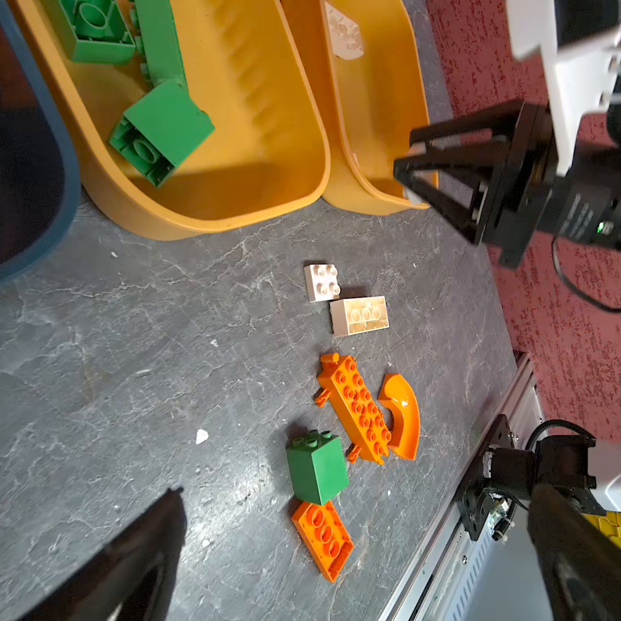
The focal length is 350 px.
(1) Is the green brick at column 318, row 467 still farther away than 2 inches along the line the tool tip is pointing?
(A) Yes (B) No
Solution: (A)
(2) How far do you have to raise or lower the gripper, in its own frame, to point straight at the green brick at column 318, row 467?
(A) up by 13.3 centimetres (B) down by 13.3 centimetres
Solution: (B)
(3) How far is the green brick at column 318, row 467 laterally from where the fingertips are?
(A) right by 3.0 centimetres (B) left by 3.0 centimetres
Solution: (B)
